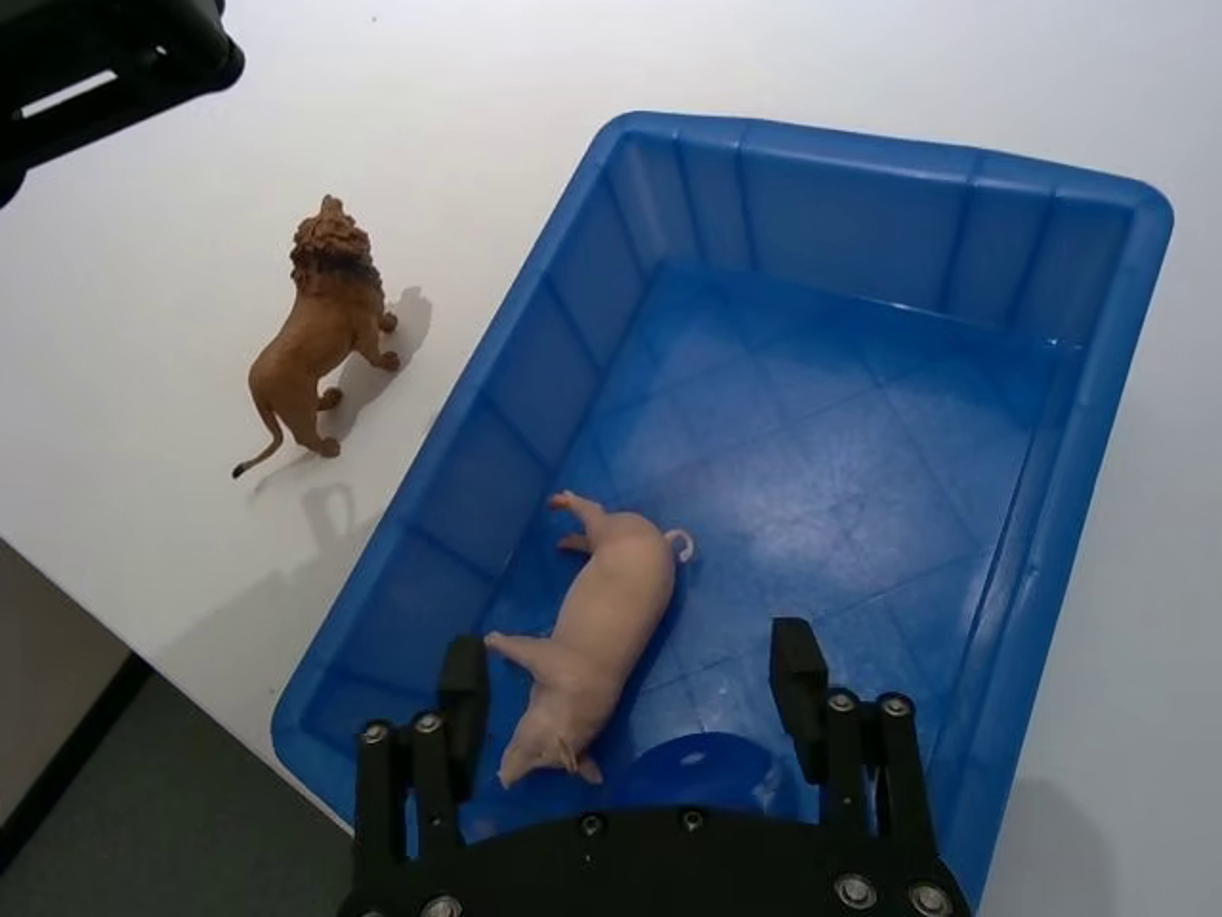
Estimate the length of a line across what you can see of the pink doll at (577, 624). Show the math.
Real span ≈ 9.7 cm
Endpoints: (511, 786), (624, 512)
Span in the image = √((624 − 511)² + (786 − 512)²) = 296 px
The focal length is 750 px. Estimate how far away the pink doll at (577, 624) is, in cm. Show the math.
Depth = focal length × real span / span in the image = 750 × 9.7 / 296 = 24.6 cm
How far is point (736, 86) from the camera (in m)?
0.363
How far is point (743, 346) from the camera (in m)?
0.299
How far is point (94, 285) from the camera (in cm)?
43.7
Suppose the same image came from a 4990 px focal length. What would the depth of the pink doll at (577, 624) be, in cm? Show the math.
Depth = focal length × real span / span in the image = 4990 × 9.7 / 296 = 163.5 cm
